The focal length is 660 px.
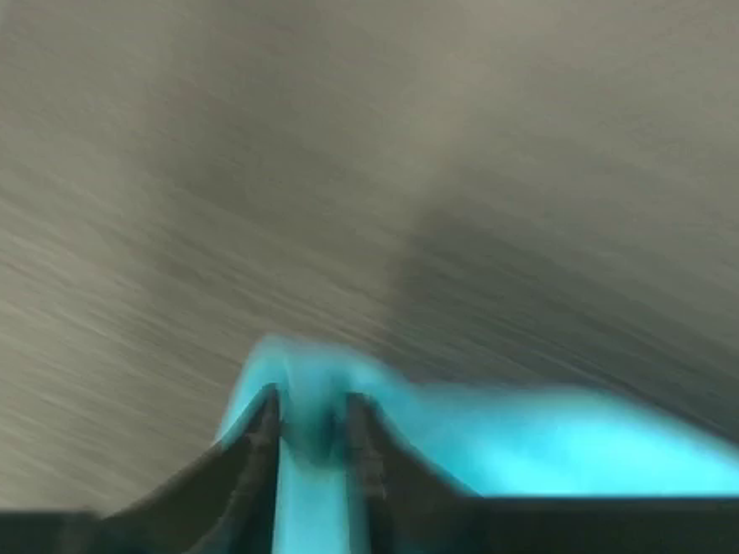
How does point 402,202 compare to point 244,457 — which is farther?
point 402,202

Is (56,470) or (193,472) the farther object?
(56,470)

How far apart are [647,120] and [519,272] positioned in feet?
0.309

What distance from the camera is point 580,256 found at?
1.096 feet

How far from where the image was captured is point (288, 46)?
0.313 m

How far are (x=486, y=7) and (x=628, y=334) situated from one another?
6.87 inches

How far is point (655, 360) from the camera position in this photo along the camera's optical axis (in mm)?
343

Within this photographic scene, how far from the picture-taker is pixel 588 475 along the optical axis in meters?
0.345

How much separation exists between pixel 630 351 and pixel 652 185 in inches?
3.28

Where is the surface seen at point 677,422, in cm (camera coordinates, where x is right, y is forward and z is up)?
(16.1, 34.8, -7.6)

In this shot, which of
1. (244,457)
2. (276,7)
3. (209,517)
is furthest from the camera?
(276,7)

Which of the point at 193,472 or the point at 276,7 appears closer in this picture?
the point at 193,472

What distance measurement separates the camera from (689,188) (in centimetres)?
33.4

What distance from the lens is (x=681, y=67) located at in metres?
0.328

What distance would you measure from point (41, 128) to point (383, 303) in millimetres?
185

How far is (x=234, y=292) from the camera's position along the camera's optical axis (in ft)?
1.062

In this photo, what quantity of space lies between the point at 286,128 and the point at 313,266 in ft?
0.219

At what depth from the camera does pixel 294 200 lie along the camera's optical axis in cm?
32.1

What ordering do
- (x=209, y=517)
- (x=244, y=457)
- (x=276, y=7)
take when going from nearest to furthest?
(x=209, y=517) → (x=244, y=457) → (x=276, y=7)

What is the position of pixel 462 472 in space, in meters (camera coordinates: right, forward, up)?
(0.048, 0.340, -0.102)

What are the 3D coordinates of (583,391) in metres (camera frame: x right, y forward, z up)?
(0.110, 0.342, -0.059)

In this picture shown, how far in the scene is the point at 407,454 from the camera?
3.97 inches

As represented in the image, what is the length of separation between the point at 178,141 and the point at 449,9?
0.463 feet
